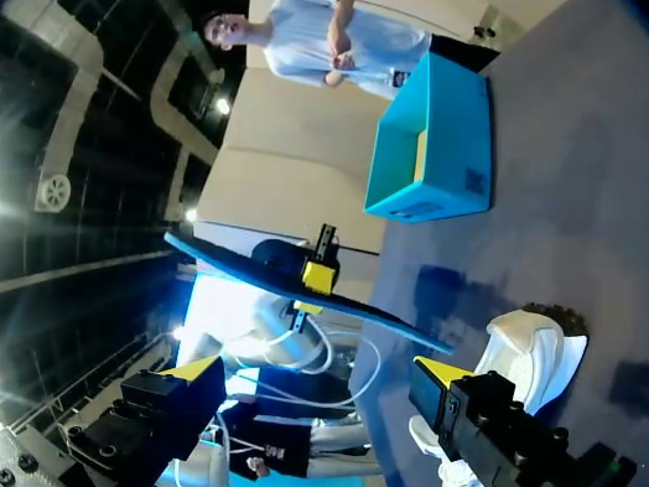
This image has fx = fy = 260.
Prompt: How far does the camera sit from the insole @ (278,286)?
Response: About 19.3 cm.

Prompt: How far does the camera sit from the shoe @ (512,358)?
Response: About 21.4 cm.

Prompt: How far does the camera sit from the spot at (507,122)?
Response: About 34.1 cm.

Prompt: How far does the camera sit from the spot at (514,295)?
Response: About 29.1 cm.

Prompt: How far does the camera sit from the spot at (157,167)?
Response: About 357.9 cm.

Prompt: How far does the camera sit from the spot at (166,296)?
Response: About 434.9 cm.

